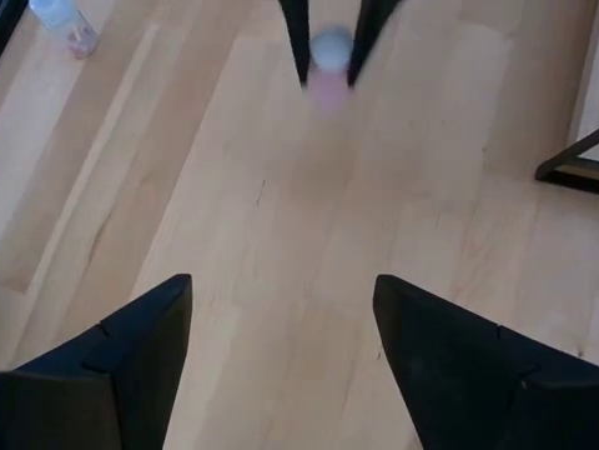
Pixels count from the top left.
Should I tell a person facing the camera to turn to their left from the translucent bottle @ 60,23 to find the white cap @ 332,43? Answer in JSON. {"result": "yes"}
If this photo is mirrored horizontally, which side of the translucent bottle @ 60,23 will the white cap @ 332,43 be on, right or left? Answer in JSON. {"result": "left"}
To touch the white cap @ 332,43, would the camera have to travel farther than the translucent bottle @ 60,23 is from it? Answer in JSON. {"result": "no"}
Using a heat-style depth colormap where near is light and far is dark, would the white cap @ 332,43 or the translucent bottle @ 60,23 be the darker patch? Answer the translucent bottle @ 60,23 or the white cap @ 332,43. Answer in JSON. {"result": "the translucent bottle"}
